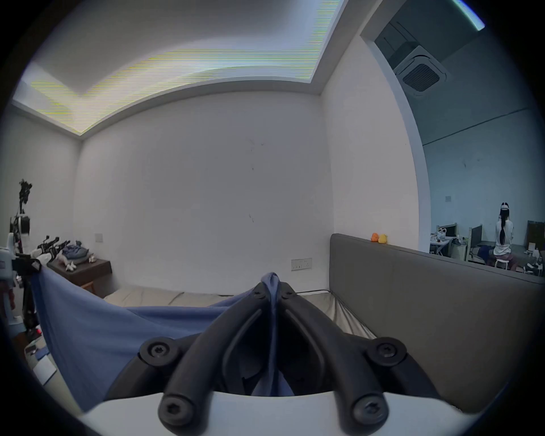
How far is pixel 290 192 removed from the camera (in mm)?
1270

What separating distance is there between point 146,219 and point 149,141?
75.5 centimetres

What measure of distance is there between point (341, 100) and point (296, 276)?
1.458 m

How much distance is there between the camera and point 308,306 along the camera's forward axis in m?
0.077

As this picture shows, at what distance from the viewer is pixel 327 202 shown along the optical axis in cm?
129.4

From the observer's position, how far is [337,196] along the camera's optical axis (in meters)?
1.230

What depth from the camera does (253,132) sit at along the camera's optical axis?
1.243 metres

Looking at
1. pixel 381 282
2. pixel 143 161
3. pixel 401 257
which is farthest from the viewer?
pixel 143 161

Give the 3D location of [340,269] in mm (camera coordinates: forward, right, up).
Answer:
(1068, 494, -372)

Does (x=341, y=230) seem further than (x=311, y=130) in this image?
No

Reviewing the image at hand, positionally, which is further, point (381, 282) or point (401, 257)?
point (381, 282)

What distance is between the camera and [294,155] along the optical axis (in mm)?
1271

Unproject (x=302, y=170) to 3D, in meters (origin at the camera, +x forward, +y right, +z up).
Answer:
(1.277, 0.250, 0.396)

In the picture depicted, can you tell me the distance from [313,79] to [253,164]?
0.993 metres

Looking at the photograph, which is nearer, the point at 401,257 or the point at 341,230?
the point at 401,257

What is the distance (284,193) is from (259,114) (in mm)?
762

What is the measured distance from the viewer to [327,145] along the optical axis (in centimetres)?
129.3

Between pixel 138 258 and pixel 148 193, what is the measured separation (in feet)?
2.046

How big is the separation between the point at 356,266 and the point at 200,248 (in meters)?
1.145

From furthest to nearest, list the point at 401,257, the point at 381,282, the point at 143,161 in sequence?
1. the point at 143,161
2. the point at 381,282
3. the point at 401,257

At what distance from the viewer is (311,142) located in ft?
4.207

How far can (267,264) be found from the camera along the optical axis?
125.9cm

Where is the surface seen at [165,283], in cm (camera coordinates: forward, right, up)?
(117.9, -96.1, -58.3)
